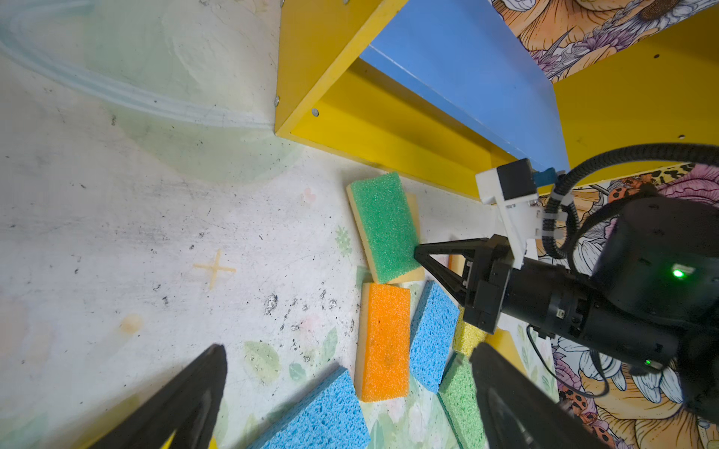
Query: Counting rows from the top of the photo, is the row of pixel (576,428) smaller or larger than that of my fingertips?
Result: Larger.
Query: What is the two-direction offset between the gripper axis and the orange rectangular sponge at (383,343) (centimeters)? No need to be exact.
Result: 4 centimeters to the right; 17 centimeters down.
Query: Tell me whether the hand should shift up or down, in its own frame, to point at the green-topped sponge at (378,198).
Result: Down.
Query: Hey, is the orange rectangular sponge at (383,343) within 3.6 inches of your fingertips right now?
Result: No.
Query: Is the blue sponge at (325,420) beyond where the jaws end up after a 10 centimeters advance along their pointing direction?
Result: No.
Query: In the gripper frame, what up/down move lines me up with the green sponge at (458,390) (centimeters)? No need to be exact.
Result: 28 centimeters down.
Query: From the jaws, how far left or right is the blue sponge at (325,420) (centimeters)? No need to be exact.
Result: 2 centimeters to the left.
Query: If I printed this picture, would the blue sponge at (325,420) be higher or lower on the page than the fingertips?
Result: Lower.
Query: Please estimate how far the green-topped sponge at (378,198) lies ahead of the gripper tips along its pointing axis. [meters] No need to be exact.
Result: About 0.22 meters.
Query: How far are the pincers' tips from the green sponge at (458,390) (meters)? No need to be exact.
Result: About 0.36 meters.
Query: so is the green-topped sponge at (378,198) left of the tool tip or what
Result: No.
